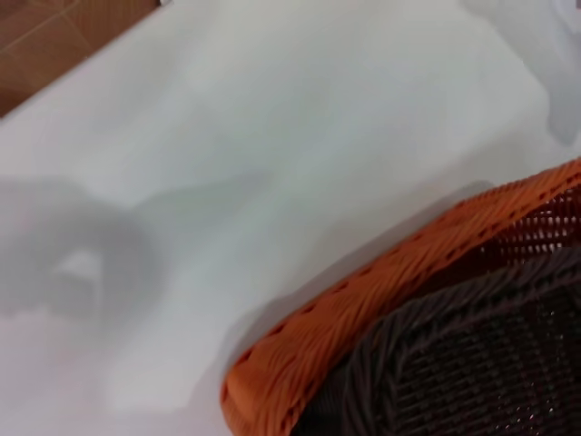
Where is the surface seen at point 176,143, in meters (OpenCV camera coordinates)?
(-0.060, -0.038, 0.275)

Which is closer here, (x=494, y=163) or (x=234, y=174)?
(x=234, y=174)

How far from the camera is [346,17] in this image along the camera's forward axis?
324 mm

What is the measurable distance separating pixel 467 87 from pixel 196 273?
23.5 centimetres

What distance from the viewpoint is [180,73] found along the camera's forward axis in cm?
27.2

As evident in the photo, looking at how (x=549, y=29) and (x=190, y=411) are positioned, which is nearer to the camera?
(x=190, y=411)

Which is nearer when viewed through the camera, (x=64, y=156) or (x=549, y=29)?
(x=64, y=156)

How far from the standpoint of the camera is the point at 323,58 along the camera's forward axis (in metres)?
0.32

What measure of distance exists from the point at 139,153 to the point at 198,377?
0.12 metres

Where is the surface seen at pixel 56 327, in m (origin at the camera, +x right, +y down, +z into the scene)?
(-0.110, 0.050, 0.255)

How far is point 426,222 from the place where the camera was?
1.272 ft

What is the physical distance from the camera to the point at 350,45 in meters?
0.33

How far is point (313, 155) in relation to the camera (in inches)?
12.77

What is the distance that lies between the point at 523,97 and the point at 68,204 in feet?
1.13

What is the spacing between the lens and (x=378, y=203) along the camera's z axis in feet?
1.18

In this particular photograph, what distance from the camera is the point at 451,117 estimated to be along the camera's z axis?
0.39 metres

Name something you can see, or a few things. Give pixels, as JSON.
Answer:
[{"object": "brown basket", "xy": [472, 364]}, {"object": "orange basket", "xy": [363, 310]}]

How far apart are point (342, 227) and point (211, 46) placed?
0.440 ft
